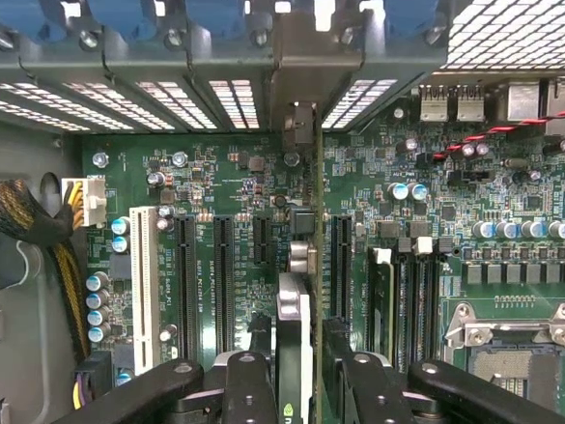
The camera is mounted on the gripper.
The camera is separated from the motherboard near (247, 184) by 0.201 m.
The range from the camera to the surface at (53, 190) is 0.188 m.
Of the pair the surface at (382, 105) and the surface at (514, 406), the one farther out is the surface at (382, 105).
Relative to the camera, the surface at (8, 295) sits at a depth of 0.153 m.
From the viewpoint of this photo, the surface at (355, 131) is 0.199 m away.
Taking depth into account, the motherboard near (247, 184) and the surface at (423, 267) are 0.103 m apart.
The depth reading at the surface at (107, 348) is 0.202 m.
